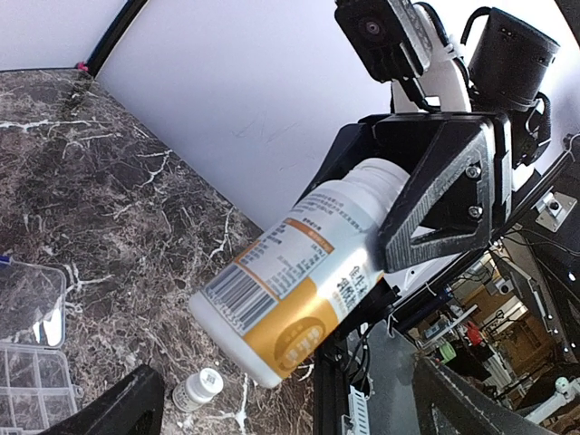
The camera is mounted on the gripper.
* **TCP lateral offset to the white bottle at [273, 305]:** 0.6cm left.
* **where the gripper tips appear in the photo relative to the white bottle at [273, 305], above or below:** Below.
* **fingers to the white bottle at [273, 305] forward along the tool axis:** 1.7cm.
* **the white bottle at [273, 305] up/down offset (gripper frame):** 2.0cm up.
